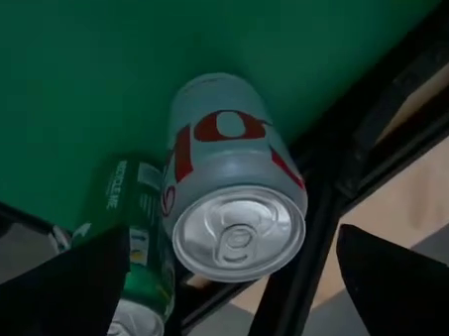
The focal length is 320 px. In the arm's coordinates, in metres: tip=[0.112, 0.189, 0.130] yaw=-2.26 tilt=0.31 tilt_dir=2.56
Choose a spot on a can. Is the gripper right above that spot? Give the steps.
Can: pixel (233, 188)
Going straight down, the gripper lands at: (228, 192)
Error right in the picture ≈ 0.002 m
Error up in the picture ≈ 0.001 m
Picture right, in the arm's axes = (cos(yaw), sin(yaw)) = (cos(-2.26), sin(-2.26)) = (-0.636, -0.772)
Picture up, in the arm's axes = (-sin(yaw), cos(yaw)) = (0.772, -0.636)
Move = error right · picture right + error up · picture up = 0.002 · (-0.636, -0.772) + 0.001 · (0.772, -0.636) = (-0.001, -0.002) m
New position = tip + move = (0.112, 0.189) + (-0.001, -0.002) = (0.111, 0.187) m
Length of the move = √((-0.001)² + (-0.002)²) = 0.002 m
Lined up (within 0.02 m)? 0.002 < 0.02, so yes
